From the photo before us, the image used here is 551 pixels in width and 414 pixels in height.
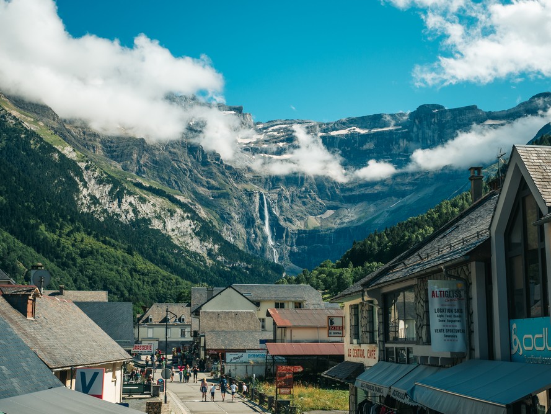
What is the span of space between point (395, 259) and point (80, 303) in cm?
5131

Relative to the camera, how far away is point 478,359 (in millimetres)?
16750

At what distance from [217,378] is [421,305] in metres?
47.5

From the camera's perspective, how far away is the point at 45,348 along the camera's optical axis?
2442 cm

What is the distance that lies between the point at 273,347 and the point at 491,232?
1679 inches

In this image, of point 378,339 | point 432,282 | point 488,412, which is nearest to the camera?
point 488,412

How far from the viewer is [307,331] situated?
6206 centimetres

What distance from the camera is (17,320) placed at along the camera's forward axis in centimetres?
2488

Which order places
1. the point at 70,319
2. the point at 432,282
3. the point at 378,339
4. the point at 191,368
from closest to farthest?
the point at 432,282, the point at 378,339, the point at 70,319, the point at 191,368

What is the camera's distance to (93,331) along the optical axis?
3362cm

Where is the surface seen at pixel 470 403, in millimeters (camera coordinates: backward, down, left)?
(-14250, 4337, -4309)

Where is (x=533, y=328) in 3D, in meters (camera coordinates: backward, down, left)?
(-14.20, 2.68, -5.70)

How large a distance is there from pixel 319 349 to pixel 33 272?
28.5 metres

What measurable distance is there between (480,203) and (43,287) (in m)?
22.2

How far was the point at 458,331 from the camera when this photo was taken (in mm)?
17531

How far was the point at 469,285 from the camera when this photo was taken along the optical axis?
1752cm

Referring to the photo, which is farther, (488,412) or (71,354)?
(71,354)

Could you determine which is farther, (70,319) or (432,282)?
(70,319)

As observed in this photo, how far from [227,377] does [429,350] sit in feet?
142

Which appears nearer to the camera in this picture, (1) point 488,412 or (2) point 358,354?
(1) point 488,412

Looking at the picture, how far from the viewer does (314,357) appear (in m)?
56.7

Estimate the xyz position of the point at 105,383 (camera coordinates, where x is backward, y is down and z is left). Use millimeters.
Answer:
(-30109, 8235, 7974)

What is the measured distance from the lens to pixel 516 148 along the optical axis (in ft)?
50.8
